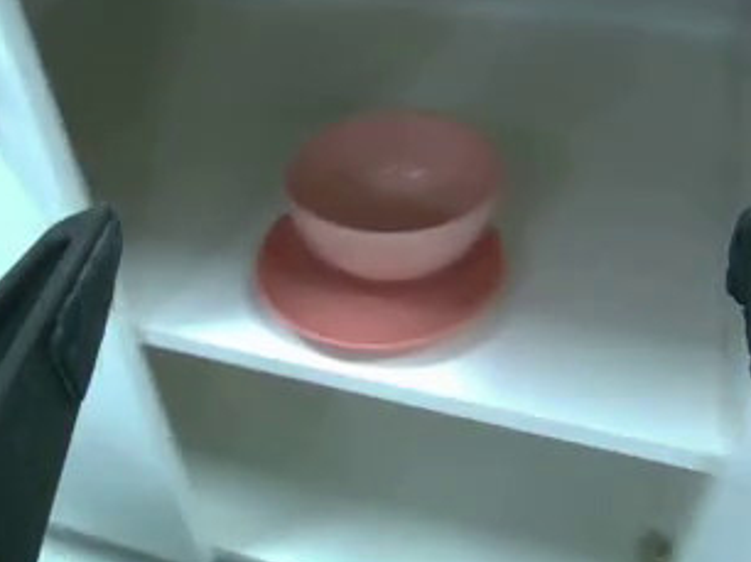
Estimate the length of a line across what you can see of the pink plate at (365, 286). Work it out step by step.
Physical size ≈ 15.1 cm
Edges: (258, 280), (493, 294)
Size in pixels = √((493 − 258)² + (294 − 280)²) = 235 px
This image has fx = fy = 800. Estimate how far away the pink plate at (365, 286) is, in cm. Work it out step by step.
Distance from the camera = focal length × physical size / size in pixels = 800 × 15.1 / 235 = 51.4 cm
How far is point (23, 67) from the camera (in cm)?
38.4
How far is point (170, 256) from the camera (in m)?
0.555
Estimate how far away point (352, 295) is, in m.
0.500
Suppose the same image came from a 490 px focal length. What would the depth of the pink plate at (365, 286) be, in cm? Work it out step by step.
Distance from the camera = focal length × physical size / size in pixels = 490 × 15.1 / 235 = 31.5 cm
